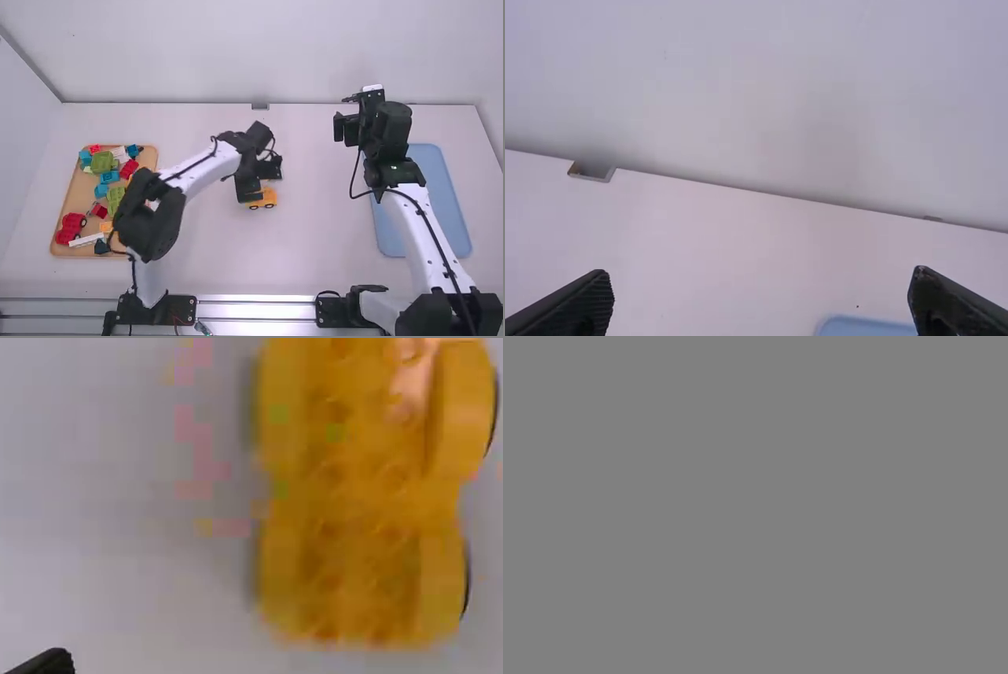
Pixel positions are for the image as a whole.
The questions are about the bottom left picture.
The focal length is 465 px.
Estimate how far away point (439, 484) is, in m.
0.116
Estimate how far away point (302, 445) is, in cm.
11.3
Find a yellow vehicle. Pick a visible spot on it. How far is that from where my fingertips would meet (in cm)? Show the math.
Where the fingertips would meet: at (300, 672), depth ≈ 9.5 cm
Yellow vehicle: at (360, 488), depth ≈ 11.7 cm
Ahead = object depth - fingertip depth = 11.7 - 9.5 = 2.2 cm
Right of the fingertips ≈ 1.5 cm
Down from the fingertips ≈ -3.8 cm
Total distance = √(ahead² + right² + down²) = √(2.2² + 1.5² + (-3.8)²) = 4.6 cm
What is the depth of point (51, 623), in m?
0.167
